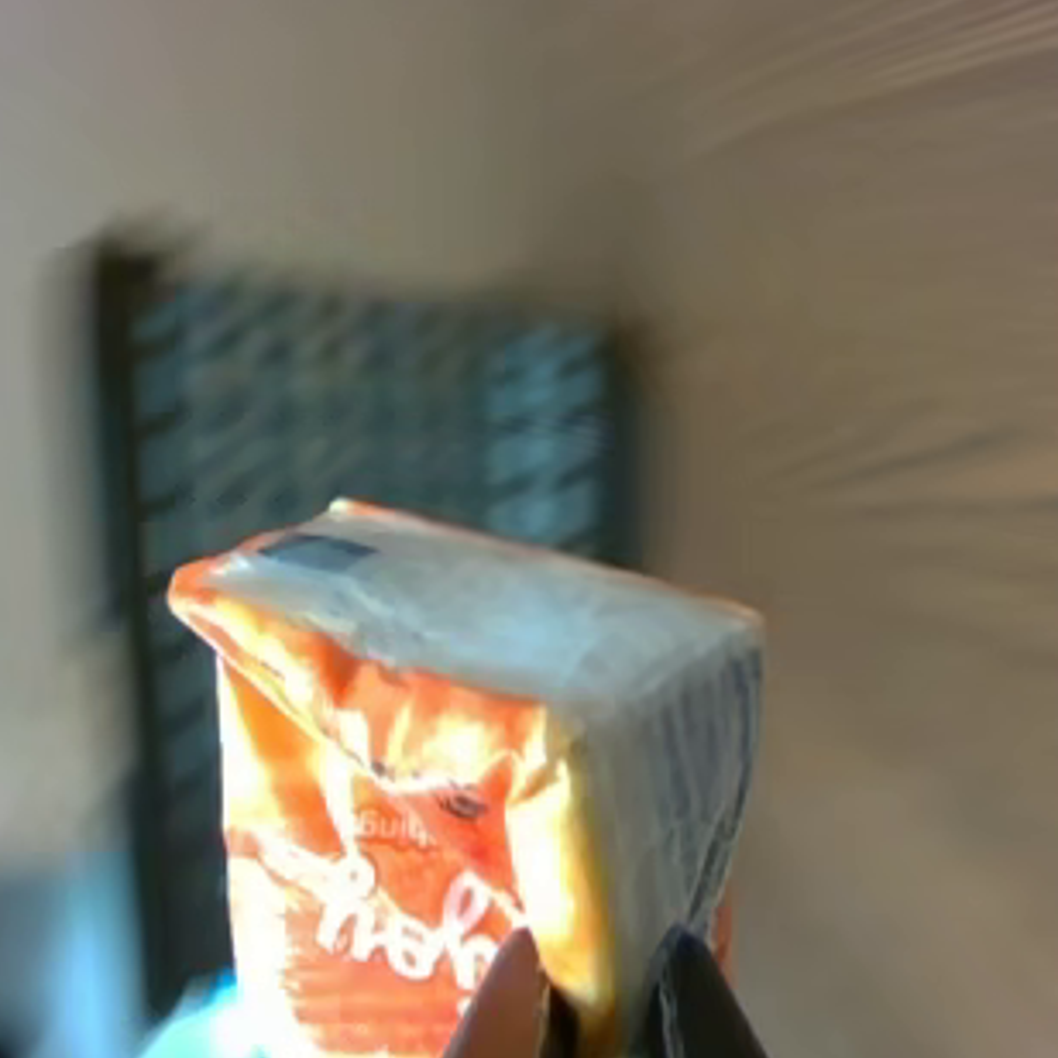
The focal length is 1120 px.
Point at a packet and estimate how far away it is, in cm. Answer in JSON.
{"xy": [489, 699], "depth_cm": 8.4}
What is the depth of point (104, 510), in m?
0.501
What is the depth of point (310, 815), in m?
0.099
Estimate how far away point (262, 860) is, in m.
0.101
